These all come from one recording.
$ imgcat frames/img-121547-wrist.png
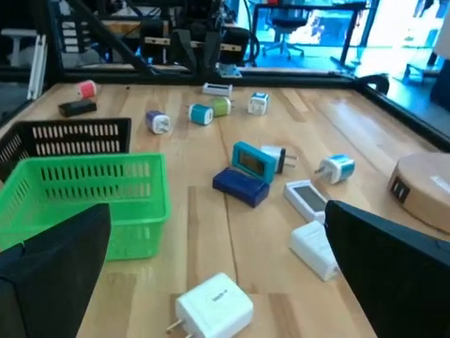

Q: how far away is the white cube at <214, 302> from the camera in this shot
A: 22.0 centimetres
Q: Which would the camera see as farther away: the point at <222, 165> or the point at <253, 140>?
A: The point at <253, 140>
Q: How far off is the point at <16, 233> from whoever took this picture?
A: 22.3 centimetres
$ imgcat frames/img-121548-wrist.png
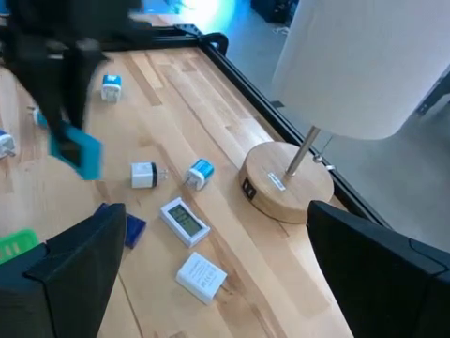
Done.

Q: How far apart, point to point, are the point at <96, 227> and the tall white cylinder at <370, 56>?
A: 27.4 centimetres
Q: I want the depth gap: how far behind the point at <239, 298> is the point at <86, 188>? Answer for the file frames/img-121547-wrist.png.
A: 10.6 centimetres
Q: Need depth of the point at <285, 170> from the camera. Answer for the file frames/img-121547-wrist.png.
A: 43.5 centimetres
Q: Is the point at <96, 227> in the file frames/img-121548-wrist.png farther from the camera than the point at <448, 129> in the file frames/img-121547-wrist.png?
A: No
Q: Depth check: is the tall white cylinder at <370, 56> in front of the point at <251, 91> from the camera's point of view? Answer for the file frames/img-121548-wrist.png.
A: Yes
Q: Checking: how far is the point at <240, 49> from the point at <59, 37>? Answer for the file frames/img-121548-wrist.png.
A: 277.9 centimetres
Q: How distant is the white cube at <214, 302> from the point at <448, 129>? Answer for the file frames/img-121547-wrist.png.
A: 326.9 centimetres
